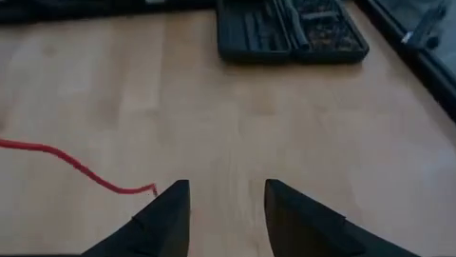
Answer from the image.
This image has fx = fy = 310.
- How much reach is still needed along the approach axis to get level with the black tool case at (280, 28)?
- about 13.4 inches
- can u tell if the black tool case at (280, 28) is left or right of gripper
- right
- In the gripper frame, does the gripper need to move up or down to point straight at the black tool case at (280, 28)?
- up
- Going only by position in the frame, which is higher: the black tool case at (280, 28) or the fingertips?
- the black tool case at (280, 28)
